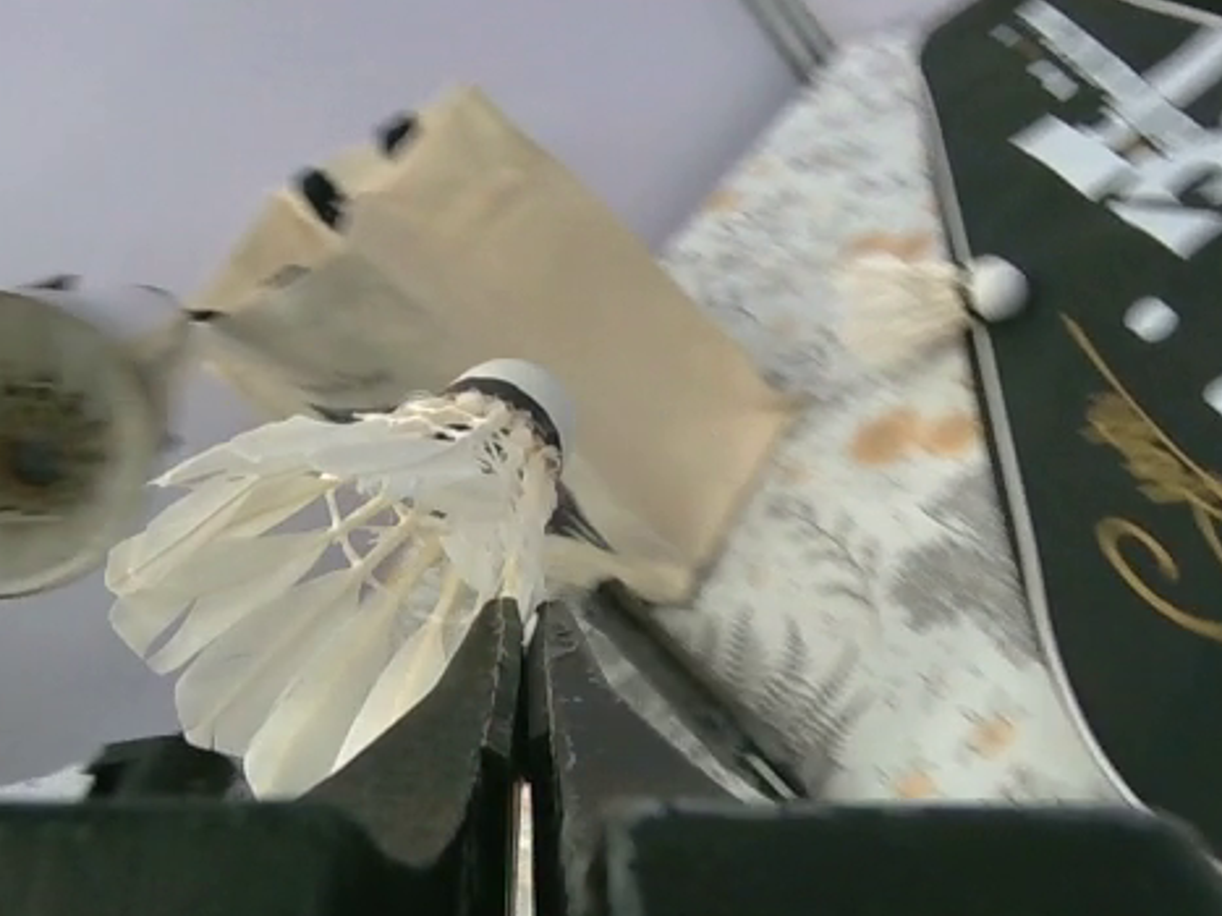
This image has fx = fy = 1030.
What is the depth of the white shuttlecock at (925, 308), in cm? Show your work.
True span ≈ 8.2 cm
Opposite edges: (843, 308), (1021, 308)
Apparent span = 1021 - 843 = 178 px
Depth = focal length × true span / apparent span = 1030 × 8.2 / 178 = 47.4 cm
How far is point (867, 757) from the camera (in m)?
0.403
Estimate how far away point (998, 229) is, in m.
0.544
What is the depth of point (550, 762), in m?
0.088
